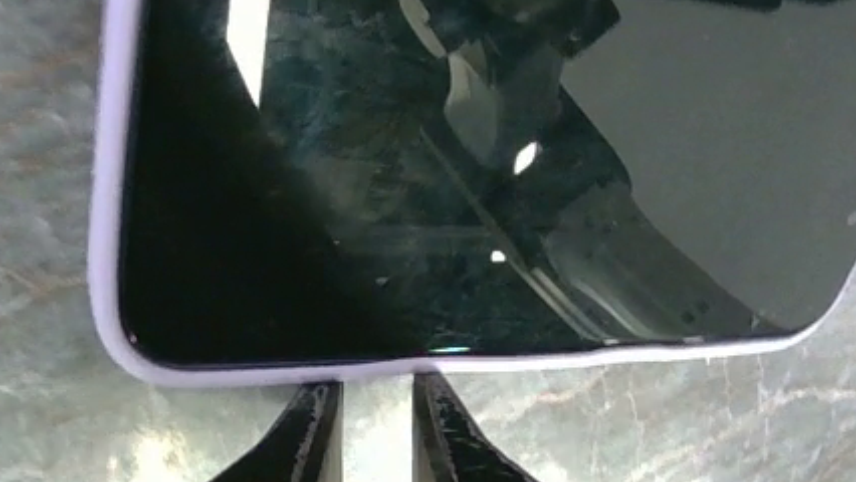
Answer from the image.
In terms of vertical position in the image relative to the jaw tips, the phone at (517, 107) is further up.
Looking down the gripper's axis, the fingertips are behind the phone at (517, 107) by 1 in.
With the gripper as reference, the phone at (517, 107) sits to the right.
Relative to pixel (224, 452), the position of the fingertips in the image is higher.
